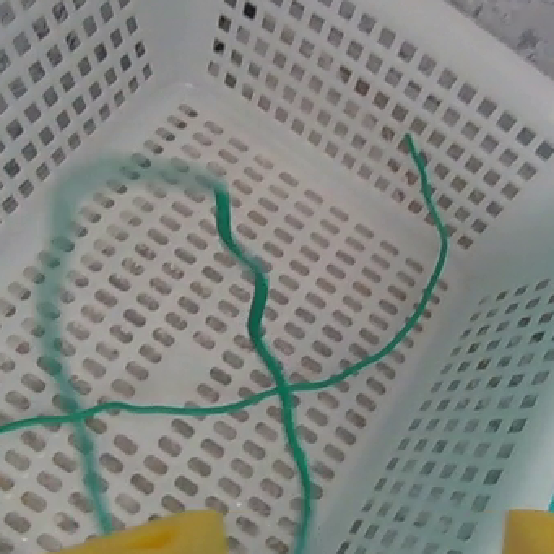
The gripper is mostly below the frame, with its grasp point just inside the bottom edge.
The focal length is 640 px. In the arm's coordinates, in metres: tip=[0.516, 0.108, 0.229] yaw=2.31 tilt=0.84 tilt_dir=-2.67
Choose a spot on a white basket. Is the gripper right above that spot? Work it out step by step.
White basket: pixel (246, 46)
Spot straight below the gripper: (233, 544)
Error right in the image ≈ -0.013 m, after correcting for the viewing angle (in raw pixels, the point is right of the landing spot)
Error up in the image ≈ 0.226 m
Image right, in the arm's axes = (cos(yaw), sin(yaw)) = (cos(2.31), sin(2.31)) = (-0.674, 0.739)
Image up, in the arm's axes = (-sin(yaw), cos(yaw)) = (-0.739, -0.674)
Move = error right * image right + error up * image up = -0.013 * (-0.674, 0.739) + 0.226 * (-0.739, -0.674) = (-0.158, -0.162) m
New position = tip + move = (0.516, 0.108) + (-0.158, -0.162) = (0.358, -0.054) m
Distance to move = sqrt((-0.158)^2 + (-0.162)^2) = 0.226 m
Lined up (within 0.02 m)? 0.226 >= 0.02, so no
